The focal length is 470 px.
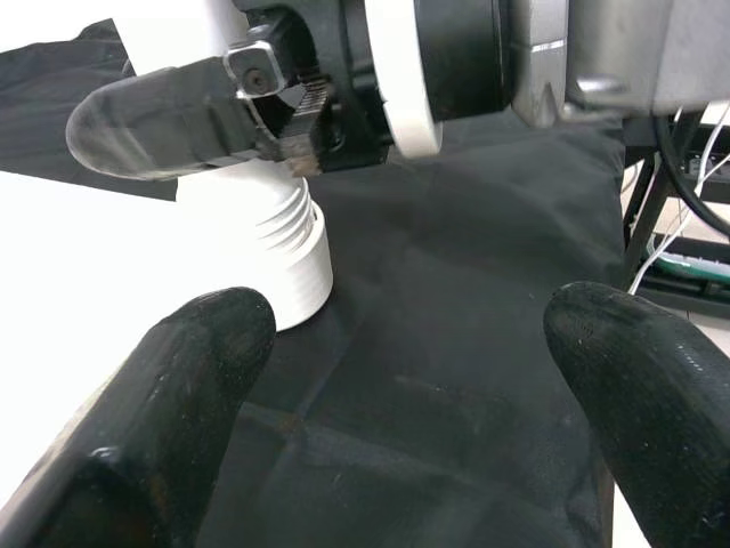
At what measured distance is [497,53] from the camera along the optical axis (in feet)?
0.317

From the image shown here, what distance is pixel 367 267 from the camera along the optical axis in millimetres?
210

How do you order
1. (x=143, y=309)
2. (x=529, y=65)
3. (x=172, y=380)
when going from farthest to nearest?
(x=143, y=309), (x=529, y=65), (x=172, y=380)

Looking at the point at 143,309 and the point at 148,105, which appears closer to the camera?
the point at 148,105

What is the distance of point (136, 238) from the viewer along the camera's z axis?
8.25 inches

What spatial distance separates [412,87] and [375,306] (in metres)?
0.106

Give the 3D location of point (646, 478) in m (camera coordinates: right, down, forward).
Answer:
(0.042, 0.031, 0.070)

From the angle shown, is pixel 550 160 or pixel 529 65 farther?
pixel 550 160

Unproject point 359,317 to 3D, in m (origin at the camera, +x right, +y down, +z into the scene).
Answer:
(-0.003, 0.018, 0.188)

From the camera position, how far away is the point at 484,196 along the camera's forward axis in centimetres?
23.8

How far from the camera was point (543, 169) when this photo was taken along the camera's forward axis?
24.9cm

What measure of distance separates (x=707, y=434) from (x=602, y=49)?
72mm

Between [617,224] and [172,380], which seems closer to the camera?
[172,380]

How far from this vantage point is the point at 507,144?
0.888ft

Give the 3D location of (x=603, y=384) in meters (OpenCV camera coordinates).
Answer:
(0.040, 0.018, 0.078)

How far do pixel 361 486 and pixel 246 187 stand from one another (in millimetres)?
97

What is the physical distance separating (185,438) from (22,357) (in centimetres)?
16.4

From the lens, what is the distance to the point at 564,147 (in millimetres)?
262

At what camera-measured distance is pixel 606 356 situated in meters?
0.077

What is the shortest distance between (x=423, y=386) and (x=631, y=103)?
0.106 meters

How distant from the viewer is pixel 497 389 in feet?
0.517

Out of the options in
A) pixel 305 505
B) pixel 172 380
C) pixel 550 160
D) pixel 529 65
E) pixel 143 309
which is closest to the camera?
pixel 172 380

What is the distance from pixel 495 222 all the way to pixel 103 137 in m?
0.170
